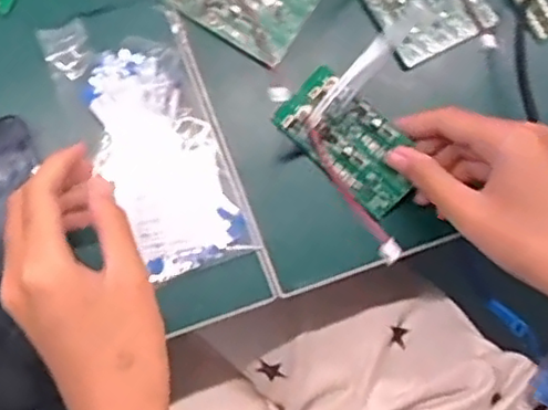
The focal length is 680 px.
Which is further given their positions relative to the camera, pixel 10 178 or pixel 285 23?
pixel 285 23

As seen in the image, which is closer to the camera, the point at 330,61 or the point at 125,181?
the point at 125,181

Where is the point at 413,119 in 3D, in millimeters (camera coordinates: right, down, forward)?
(74, -47, 389)

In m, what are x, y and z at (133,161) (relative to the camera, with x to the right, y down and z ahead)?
(-0.080, -0.024, 0.381)

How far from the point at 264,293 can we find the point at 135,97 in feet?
0.43

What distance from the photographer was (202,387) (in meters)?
0.52

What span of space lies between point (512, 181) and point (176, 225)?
16.9 cm

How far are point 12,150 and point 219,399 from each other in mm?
252

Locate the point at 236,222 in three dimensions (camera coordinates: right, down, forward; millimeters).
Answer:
(-22, 10, 388)

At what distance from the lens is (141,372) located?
291 millimetres

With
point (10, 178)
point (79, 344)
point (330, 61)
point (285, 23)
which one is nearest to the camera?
point (79, 344)

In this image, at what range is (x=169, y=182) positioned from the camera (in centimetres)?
38.3

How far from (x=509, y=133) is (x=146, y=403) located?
0.716ft

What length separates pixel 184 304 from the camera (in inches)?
14.82

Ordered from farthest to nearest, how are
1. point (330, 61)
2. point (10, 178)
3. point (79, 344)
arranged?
1. point (330, 61)
2. point (10, 178)
3. point (79, 344)

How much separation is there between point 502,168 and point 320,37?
151 millimetres

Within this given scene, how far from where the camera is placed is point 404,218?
1.319 ft

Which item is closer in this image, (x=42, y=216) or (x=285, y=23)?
(x=42, y=216)

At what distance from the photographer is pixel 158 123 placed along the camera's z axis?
387mm

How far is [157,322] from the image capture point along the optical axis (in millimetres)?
305

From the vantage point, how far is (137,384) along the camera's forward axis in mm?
290

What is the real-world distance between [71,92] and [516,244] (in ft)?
0.79

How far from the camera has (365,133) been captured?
0.40m
